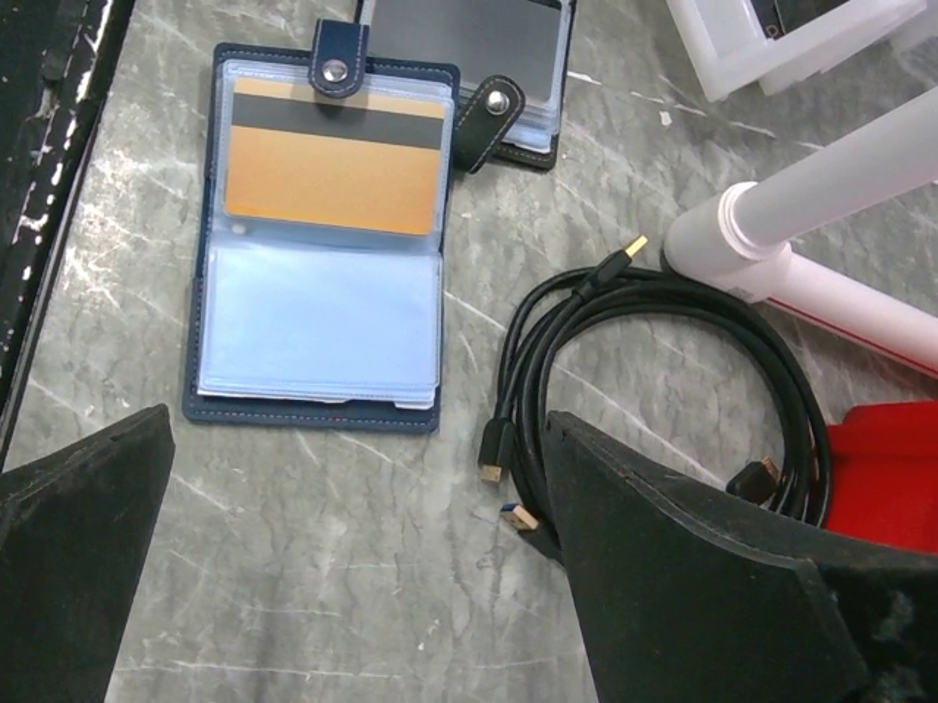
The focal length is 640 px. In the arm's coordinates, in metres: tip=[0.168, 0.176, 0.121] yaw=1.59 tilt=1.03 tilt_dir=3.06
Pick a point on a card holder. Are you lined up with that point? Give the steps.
Card holder: at (317, 292)
Going straight down, the gripper lands at: (316, 436)
Gap right in the image: about -0.002 m
Gap up in the image: about 0.058 m
Image right, in the arm's axes = (cos(yaw), sin(yaw)) = (cos(1.59), sin(1.59)) = (-0.019, 1.000)
Image up, in the arm's axes = (-sin(yaw), cos(yaw)) = (-1.000, -0.019)
Move = gap right * image right + gap up * image up = -0.002 * (-0.019, 1.000) + 0.058 * (-1.000, -0.019) = (-0.058, -0.003) m
Target = tip + move = (0.168, 0.176) + (-0.058, -0.003) = (0.110, 0.173) m
Distance to move = sqrt((-0.058)^2 + (-0.003)^2) = 0.058 m
Lined up (within 0.02 m)? 0.058 >= 0.02, so no
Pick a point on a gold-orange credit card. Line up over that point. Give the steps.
Gold-orange credit card: at (333, 164)
Going straight down, the gripper lands at: (316, 436)
Gap right in the image: about 0.003 m
Gap up in the image: about 0.109 m
Image right, in the arm's axes = (cos(yaw), sin(yaw)) = (cos(1.59), sin(1.59)) = (-0.019, 1.000)
Image up, in the arm's axes = (-sin(yaw), cos(yaw)) = (-1.000, -0.019)
Move = gap right * image right + gap up * image up = 0.003 * (-0.019, 1.000) + 0.109 * (-1.000, -0.019) = (-0.109, 0.001) m
Target = tip + move = (0.168, 0.176) + (-0.109, 0.001) = (0.059, 0.177) m
Distance to move = sqrt((-0.109)^2 + 0.001^2) = 0.109 m
Lined up already (within 0.02 m)? 0.109 >= 0.02, so no
